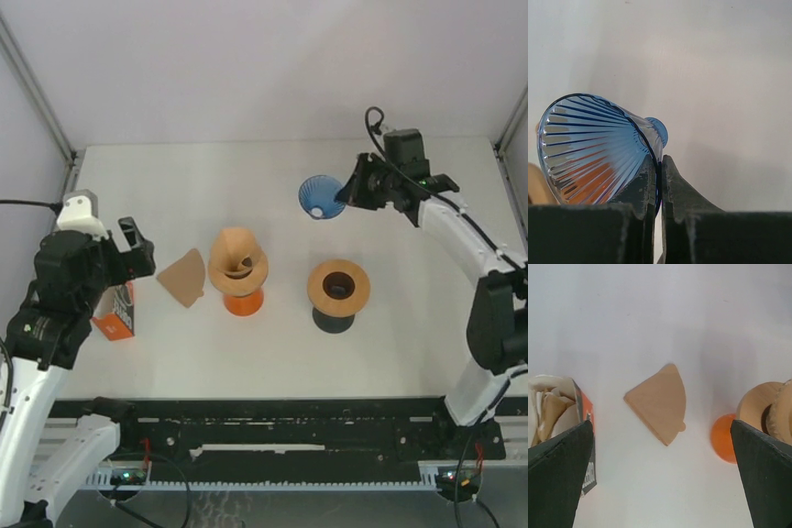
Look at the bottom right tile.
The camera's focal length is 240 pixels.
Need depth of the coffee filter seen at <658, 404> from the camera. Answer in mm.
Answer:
425
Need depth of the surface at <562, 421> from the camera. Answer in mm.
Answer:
299
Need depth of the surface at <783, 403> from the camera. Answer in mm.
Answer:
238
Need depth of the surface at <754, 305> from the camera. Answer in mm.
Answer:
535
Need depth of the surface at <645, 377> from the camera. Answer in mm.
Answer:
436
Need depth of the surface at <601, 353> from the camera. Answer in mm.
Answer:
435
